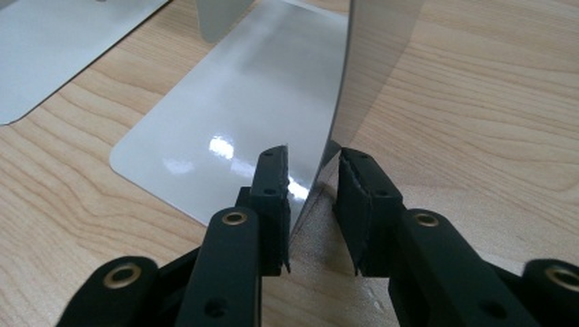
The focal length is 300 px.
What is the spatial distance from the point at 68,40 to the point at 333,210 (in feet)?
0.568

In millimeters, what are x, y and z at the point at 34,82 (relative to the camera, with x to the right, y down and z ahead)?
(-128, -41, 148)

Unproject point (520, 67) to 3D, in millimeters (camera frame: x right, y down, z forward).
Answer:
(115, -48, 146)

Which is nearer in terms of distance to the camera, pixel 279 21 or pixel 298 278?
pixel 298 278

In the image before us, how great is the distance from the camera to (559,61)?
148 mm

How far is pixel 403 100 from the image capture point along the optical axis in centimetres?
13.7

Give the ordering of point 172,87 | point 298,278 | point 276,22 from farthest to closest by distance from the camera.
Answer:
point 276,22
point 172,87
point 298,278

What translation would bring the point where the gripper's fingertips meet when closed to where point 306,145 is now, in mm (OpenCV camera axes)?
(-1, -14, 12)

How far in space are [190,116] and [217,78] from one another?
0.026 meters

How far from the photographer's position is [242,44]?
0.520 ft

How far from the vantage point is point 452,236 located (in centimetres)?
6.2

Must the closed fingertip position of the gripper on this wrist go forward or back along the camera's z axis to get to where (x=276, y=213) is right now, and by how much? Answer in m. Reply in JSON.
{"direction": "back", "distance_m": 0.039}

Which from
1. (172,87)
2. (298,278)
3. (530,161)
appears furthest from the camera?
(172,87)

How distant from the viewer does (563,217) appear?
0.107 meters

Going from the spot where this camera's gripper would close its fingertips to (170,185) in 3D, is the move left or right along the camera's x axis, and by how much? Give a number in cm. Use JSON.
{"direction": "left", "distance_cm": 5.6}

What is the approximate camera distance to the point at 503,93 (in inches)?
5.43

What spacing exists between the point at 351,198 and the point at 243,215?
0.031 m

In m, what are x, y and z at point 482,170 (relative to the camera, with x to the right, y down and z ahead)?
(0.077, 0.003, 0.117)

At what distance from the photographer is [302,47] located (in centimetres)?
15.7

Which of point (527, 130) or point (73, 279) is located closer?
point (73, 279)

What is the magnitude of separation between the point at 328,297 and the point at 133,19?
7.18 inches

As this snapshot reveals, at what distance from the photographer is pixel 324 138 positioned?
0.416 ft

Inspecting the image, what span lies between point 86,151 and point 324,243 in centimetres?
10.7

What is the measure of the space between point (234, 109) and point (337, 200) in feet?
0.208

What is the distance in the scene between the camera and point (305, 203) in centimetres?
10.8

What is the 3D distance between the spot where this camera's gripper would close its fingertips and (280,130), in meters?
0.029

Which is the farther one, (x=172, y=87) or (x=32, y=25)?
(x=32, y=25)
